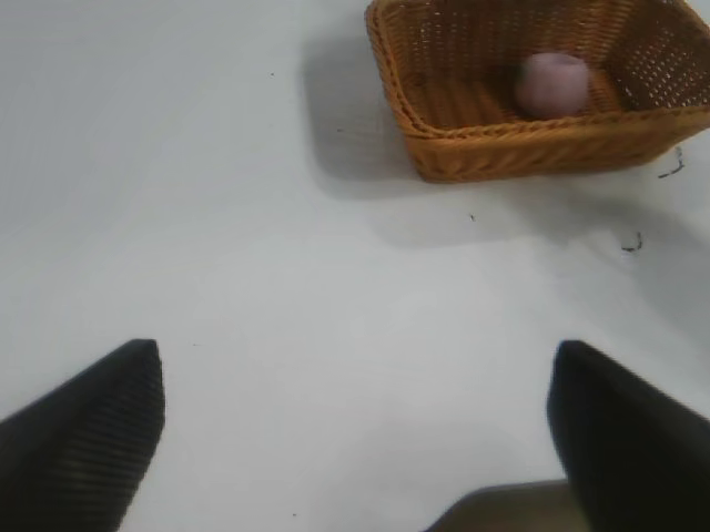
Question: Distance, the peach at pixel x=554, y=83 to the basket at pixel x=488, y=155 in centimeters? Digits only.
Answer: 10.2

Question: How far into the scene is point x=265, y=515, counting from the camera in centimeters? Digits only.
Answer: 30.0

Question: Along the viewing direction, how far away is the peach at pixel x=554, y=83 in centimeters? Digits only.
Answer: 44.7

